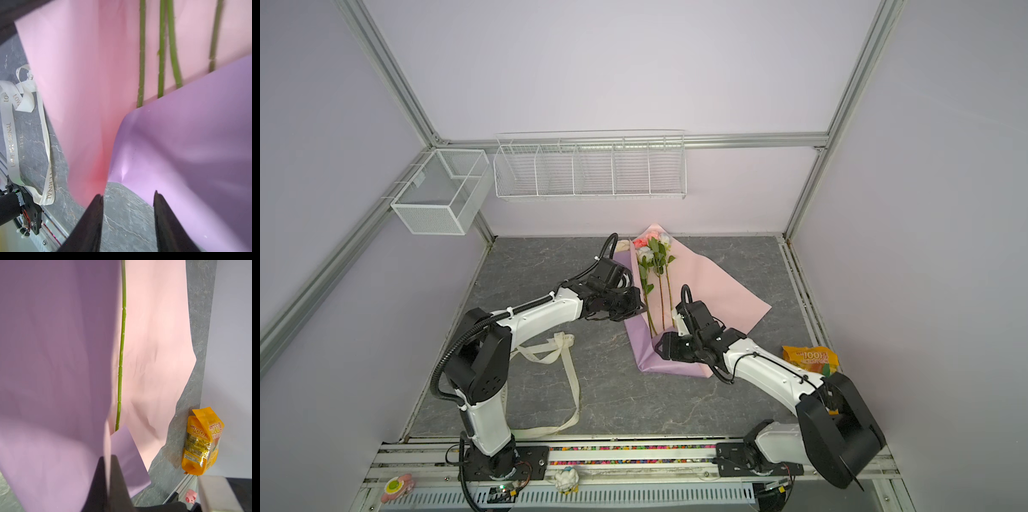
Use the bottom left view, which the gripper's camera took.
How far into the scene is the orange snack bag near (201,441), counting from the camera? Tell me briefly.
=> Roughly 44.3 cm.
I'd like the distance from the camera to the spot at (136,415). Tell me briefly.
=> Roughly 26.6 cm from the viewpoint.
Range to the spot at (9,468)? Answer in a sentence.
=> The camera is 12.3 cm from the spot at (9,468).
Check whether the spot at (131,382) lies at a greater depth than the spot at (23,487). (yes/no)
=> Yes.
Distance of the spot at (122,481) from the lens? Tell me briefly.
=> Approximately 7.2 cm.
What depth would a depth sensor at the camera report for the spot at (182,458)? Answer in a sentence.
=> Its depth is about 48.0 cm.
